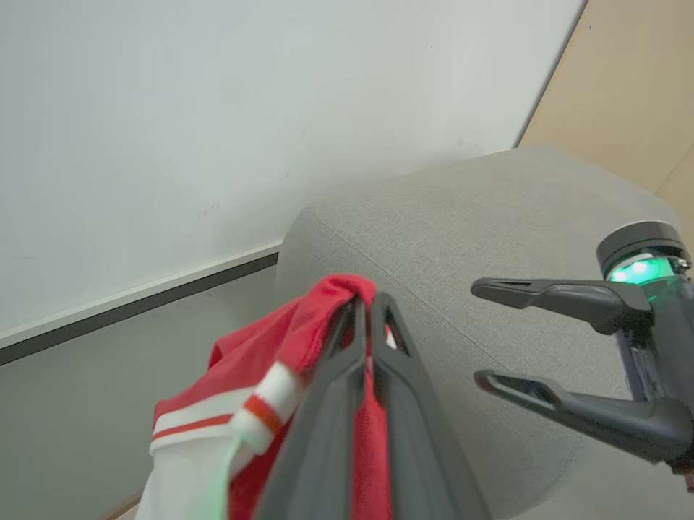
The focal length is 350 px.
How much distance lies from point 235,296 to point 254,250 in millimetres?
121

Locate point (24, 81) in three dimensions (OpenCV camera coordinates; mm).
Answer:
(-403, -225, 443)

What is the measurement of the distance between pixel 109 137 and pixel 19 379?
445 mm

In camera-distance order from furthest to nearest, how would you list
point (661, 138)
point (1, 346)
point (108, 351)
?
point (661, 138)
point (108, 351)
point (1, 346)

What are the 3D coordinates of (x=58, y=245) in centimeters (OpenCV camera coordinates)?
(-46.5, -2.4, 57.2)

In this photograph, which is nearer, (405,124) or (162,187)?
(162,187)

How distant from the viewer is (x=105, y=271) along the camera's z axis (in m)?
0.65

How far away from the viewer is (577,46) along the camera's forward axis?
133.9 centimetres

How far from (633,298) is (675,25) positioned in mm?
1579

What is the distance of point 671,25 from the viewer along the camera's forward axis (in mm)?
1116

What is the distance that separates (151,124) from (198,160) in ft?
0.33

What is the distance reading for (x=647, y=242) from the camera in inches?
7.15

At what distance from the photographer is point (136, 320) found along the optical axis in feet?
2.42

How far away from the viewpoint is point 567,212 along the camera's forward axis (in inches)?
26.81

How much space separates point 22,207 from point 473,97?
120.6 cm

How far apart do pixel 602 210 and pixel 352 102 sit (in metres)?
0.60

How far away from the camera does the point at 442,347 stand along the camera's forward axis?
1.463ft

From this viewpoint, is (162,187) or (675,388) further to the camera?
(162,187)

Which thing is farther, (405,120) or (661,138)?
(661,138)

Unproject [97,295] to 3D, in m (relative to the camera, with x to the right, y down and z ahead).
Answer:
(-0.469, 0.067, 0.665)

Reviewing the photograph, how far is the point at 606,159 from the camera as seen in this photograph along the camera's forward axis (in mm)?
1398

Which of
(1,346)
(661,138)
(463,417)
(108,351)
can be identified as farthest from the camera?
(661,138)

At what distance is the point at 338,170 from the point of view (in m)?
0.93
